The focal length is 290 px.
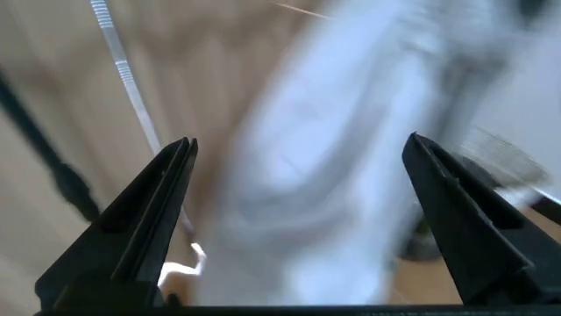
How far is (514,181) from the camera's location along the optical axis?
36.41 inches
